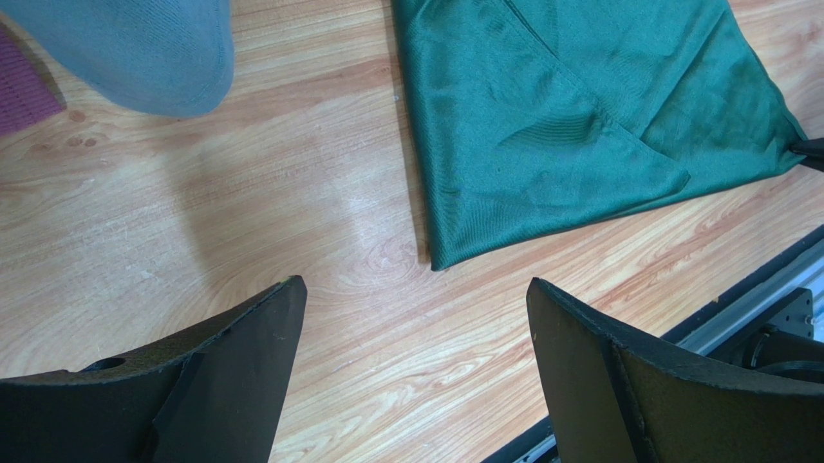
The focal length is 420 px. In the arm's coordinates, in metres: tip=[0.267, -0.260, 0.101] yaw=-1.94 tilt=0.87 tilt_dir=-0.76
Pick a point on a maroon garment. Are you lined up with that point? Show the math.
Maroon garment: pixel (29, 105)
Spot straight below the gripper: (347, 255)
Gap right in the image ≈ -0.131 m
Gap up in the image ≈ 0.067 m
Image right, in the arm's axes = (cos(yaw), sin(yaw)) = (cos(-1.94), sin(-1.94)) = (-0.361, -0.933)
Image up, in the arm's axes = (-sin(yaw), cos(yaw)) = (0.933, -0.361)
Move = gap right × image right + gap up × image up = -0.131 × (-0.361, -0.933) + 0.067 × (0.933, -0.361) = (0.110, 0.098) m
Target = tip + move = (0.267, -0.260) + (0.110, 0.098) = (0.377, -0.162) m
Length of the move = √(0.110² + 0.098²) = 0.147 m
Lined up (within 0.02 m)? 0.147 ≥ 0.02, so no
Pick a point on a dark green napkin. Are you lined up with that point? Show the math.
Dark green napkin: pixel (599, 111)
Spot straight below the gripper: (347, 255)
Gap right in the image ≈ 0.183 m
Gap up in the image ≈ 0.095 m
Image right, in the arm's axes = (cos(yaw), sin(yaw)) = (cos(-1.94), sin(-1.94)) = (-0.361, -0.933)
Image up, in the arm's axes = (-sin(yaw), cos(yaw)) = (0.933, -0.361)
Move = gap right × image right + gap up × image up = 0.183 × (-0.361, -0.933) + 0.095 × (0.933, -0.361) = (0.023, -0.205) m
Target = tip + move = (0.267, -0.260) + (0.023, -0.205) = (0.290, -0.465) m
Length of the move = √(0.023² + (-0.205)²) = 0.206 m
Lined up (within 0.02 m)? 0.206 ≥ 0.02, so no
